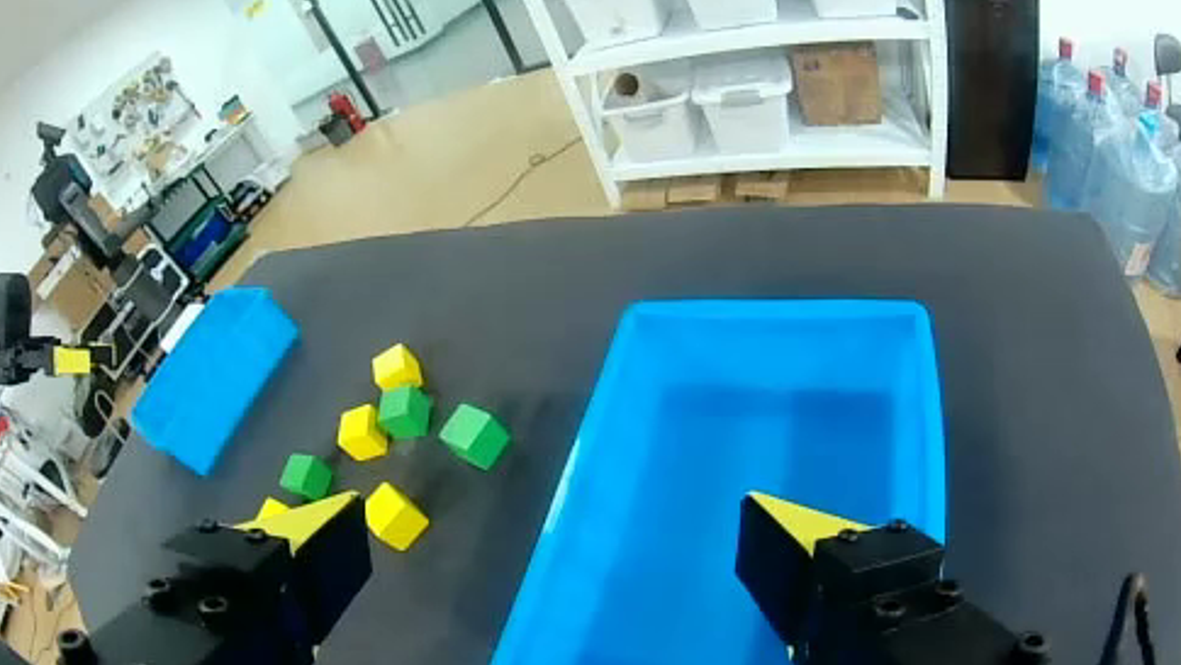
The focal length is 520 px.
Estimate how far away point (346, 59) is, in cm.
349.4
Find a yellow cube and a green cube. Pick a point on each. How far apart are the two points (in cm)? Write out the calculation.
Yellow cube: pixel (395, 520), depth ≈ 30.6 cm
Green cube: pixel (471, 429), depth ≈ 33.4 cm
Difference across the image ≈ 7.5 cm
Depth difference = 33.4 - 30.6 = 2.8 cm
Distance = √(difference across the image² + depth difference²) = √(7.5² + 2.8²) = 8.0 cm
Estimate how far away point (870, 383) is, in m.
0.263
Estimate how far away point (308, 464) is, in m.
0.370
